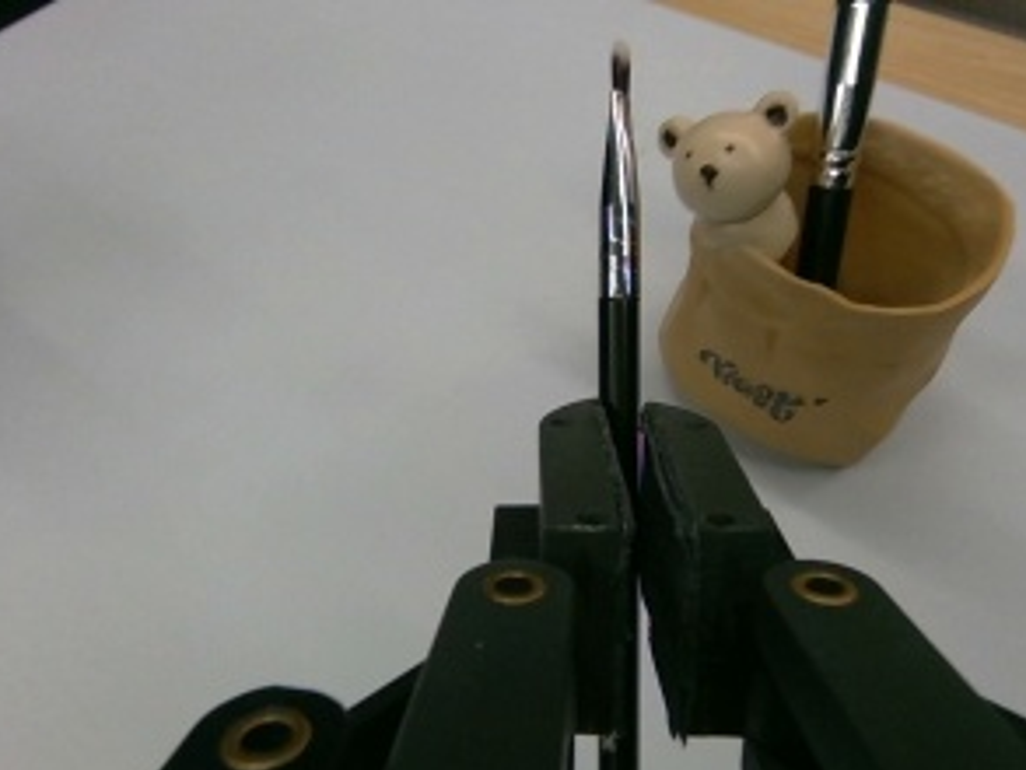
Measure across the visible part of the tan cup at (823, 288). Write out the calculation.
True span ≈ 9.4 cm
Opposite edges: (735, 427), (920, 138)
Span in pixels = sqrt((920 - 735)^2 + (427 - 138)^2) = 343 px
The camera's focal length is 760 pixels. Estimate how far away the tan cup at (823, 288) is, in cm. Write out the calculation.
Distance from the camera = focal length * true span / span in pixels = 760 * 9.4 / 343 = 20.8 cm
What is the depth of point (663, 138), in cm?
19.1
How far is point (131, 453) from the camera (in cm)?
26.3
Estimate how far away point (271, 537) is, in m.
0.241
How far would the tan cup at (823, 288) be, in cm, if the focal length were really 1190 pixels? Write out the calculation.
Distance from the camera = focal length * true span / span in pixels = 1190 * 9.4 / 343 = 32.6 cm
